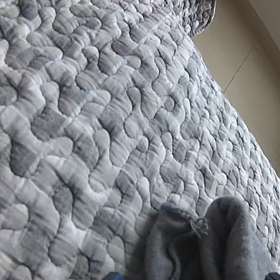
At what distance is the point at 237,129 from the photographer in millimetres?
357

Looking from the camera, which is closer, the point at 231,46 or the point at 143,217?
the point at 143,217

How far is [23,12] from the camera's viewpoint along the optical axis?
0.635 feet

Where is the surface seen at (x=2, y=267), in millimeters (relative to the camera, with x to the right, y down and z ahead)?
(-68, 56, 128)

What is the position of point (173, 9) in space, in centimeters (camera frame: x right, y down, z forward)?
(4.1, -19.6, 42.8)

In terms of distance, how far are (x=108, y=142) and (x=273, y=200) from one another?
262 millimetres

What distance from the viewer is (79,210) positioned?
0.172m

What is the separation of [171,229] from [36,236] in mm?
93

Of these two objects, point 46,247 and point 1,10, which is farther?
point 1,10

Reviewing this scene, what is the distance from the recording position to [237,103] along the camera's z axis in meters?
1.360

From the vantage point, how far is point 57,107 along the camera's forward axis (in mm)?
186

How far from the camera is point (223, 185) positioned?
0.944ft

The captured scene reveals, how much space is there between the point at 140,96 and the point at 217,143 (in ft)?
0.358

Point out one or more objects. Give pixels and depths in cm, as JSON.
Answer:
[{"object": "quilted grey bedspread", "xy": [31, 102], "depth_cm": 17.4}]

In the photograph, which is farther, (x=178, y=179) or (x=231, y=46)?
(x=231, y=46)

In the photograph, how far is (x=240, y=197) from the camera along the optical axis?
0.303 m

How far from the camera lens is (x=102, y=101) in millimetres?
211

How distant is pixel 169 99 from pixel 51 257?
16.2 centimetres
